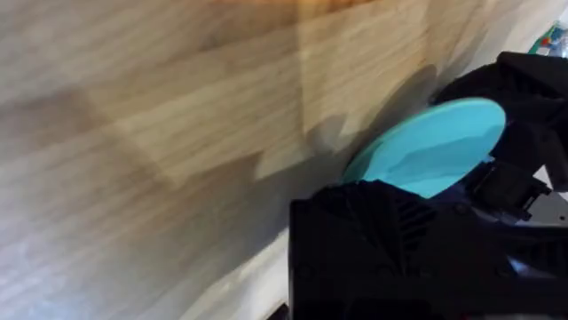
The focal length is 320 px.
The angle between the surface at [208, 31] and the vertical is 90 degrees.
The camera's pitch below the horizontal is 25 degrees.
